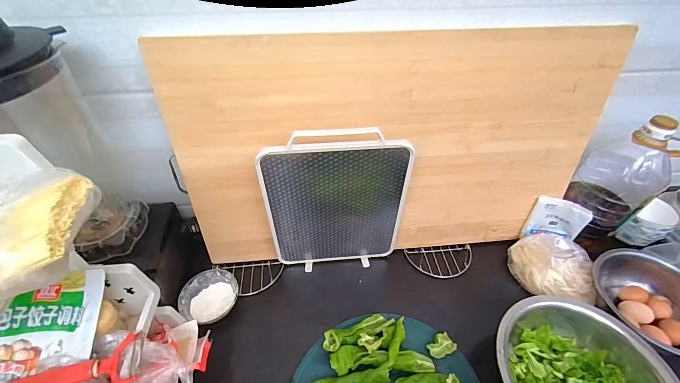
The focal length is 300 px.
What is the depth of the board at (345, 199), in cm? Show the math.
Opposite edges: (255, 164), (413, 164)
True span ≈ 33.9 cm
Span in the image = 413 − 255 = 158 px
Depth = focal length × true span / span in the image = 300 × 33.9 / 158 = 64.4 cm
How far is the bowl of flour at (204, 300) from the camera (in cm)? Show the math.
Opposite edges: (178, 297), (237, 296)
True span ≈ 13.3 cm
Span in the image = √((237 − 178)² + (297 − 296)²) = 59 px
Depth = focal length × true span / span in the image = 300 × 13.3 / 59 = 67.6 cm
